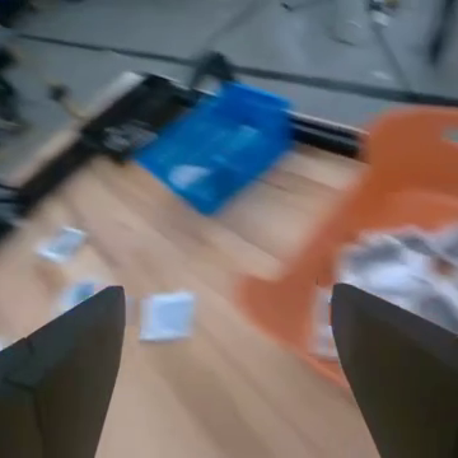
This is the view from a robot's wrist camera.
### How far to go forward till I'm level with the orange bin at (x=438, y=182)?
21.9 centimeters

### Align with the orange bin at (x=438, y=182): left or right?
right

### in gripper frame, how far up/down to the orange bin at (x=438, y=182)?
2.1 centimeters down

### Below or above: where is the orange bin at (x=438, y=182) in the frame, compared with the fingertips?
above

